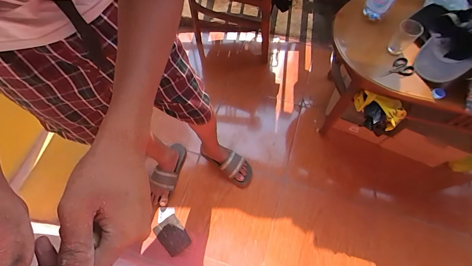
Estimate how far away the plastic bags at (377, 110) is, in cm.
88.7
